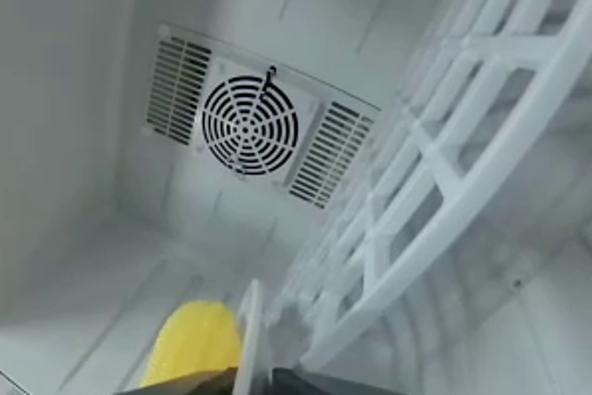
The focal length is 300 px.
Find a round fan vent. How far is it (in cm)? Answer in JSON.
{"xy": [257, 124], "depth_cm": 23.2}
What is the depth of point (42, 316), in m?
0.232
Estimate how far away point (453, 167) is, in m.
0.064
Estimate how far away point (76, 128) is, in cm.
23.1
